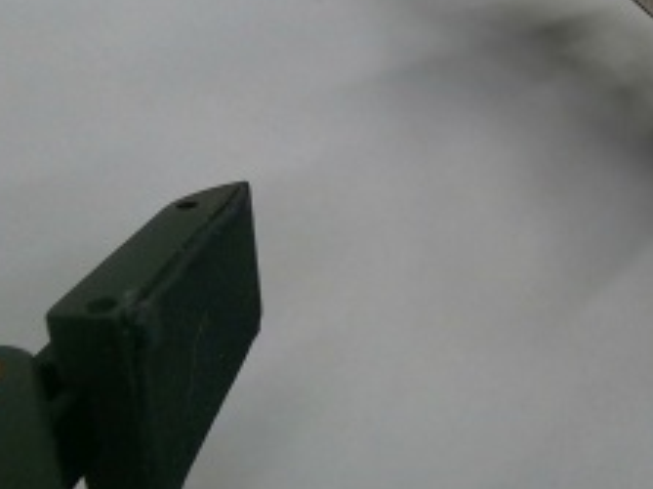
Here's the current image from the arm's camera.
As seen in the photo, which lies farther from the camera: the surface at x=595, y=177 or the surface at x=171, y=361? Answer in a sentence. It's the surface at x=595, y=177.
depth from camera for the surface at x=165, y=358
Report lengths in centimeters. Tell me briefly. Approximately 7 centimeters.
How far is it from the surface at x=402, y=139 over to the surface at x=408, y=469, in centimeters? Tell me briefly. About 11 centimeters, straight-line.
The surface at x=326, y=180 — depth, in centimeters? Tell me briefly. Somewhere near 20 centimeters.
What is the distance between the camera and the surface at x=402, y=139, in centimeters? Tell me briefly. 22 centimeters, roughly.
What's the distance from my viewpoint to the surface at x=408, y=469, in centimeters? Tell me briefly. Around 17 centimeters.
